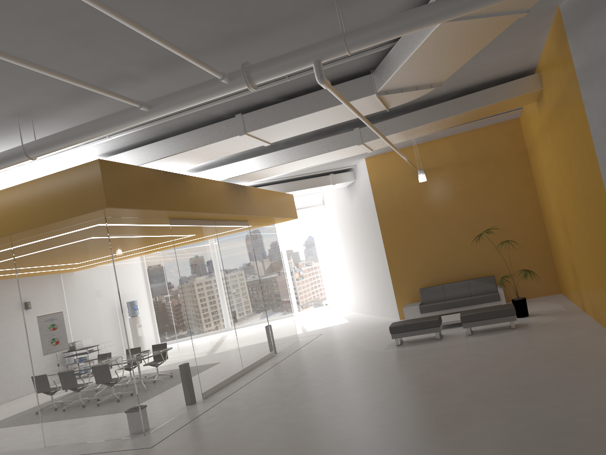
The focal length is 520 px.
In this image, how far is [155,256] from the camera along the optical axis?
29.1 ft

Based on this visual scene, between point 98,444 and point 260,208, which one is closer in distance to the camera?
point 98,444

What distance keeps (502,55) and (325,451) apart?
630 cm

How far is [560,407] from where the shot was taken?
5391mm

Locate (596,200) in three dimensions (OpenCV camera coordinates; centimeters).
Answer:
(390, -36, 697)

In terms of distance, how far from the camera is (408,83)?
7.19 metres

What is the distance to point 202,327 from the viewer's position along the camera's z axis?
32.2 ft

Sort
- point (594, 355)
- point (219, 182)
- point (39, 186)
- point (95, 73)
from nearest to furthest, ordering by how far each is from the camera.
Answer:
point (95, 73), point (594, 355), point (39, 186), point (219, 182)

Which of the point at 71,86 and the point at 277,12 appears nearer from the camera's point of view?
the point at 277,12

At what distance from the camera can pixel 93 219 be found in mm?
7928

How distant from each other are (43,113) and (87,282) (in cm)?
266

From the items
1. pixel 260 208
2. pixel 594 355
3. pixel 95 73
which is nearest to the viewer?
pixel 95 73

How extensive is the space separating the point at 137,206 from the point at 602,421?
21.0ft

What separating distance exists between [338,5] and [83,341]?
6070mm

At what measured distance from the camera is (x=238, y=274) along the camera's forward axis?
11694 millimetres

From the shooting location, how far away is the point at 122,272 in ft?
26.2

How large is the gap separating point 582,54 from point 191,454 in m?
6.78

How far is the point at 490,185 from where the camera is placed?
13422mm

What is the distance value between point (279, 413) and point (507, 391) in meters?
3.06

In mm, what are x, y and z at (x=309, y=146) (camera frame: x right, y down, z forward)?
(123, -1597, 10377)

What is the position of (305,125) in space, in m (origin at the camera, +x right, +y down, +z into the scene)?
(0.03, -1.60, 8.28)

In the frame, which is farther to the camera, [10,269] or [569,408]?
[10,269]

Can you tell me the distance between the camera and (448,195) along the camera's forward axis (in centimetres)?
1375
